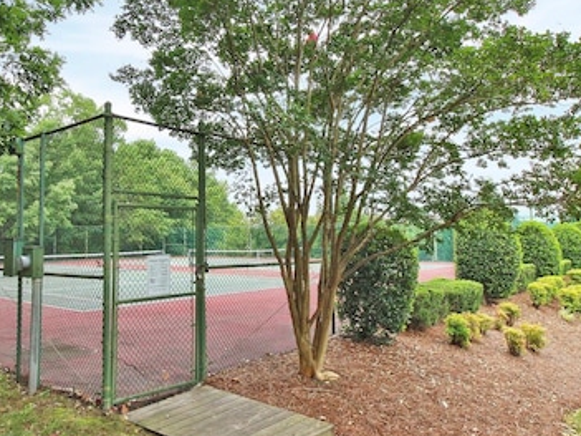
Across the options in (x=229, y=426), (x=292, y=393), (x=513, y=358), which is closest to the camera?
(x=229, y=426)

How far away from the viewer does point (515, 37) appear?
3616 mm

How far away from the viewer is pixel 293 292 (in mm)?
4493

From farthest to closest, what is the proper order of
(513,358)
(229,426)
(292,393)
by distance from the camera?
(513,358)
(292,393)
(229,426)

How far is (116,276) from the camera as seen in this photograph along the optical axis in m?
3.54

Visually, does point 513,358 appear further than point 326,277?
Yes

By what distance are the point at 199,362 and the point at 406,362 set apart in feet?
7.46

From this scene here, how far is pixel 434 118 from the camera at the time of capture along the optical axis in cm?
425

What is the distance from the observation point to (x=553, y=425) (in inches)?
177

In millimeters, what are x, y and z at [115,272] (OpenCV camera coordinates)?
(-1299, 400, 3514)

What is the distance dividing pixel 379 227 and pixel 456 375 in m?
1.78

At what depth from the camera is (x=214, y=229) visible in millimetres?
4528

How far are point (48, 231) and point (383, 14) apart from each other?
3.29 meters

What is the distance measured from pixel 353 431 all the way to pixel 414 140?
2.50m

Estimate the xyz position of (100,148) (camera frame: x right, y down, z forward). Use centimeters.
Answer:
(-155, -56, 383)

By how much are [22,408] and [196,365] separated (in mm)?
1376

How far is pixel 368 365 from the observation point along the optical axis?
4.99 m

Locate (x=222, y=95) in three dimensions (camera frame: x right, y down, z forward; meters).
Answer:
(-0.64, -1.14, 4.46)

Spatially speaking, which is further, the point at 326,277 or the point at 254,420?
the point at 326,277

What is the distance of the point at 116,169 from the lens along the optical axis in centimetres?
370

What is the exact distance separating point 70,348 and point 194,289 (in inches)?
99.7

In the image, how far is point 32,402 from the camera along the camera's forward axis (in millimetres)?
3588

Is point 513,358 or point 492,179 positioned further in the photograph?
point 513,358
